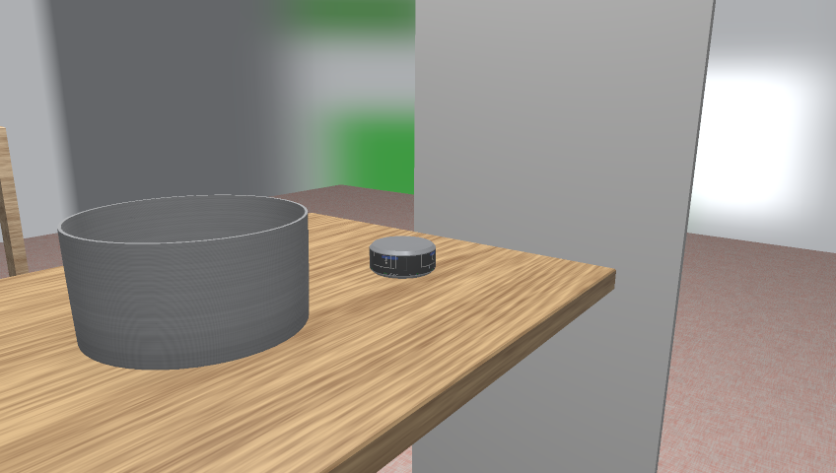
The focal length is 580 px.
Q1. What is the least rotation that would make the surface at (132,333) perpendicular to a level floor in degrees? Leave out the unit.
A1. 2

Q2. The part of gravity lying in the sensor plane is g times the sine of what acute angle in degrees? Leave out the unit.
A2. 76

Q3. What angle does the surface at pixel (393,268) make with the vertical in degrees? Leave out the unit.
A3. 0

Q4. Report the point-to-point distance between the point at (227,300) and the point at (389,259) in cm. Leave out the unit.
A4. 26.0

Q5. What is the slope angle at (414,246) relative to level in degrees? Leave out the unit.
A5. 2

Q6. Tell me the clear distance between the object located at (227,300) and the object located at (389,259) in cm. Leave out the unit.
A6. 11.5

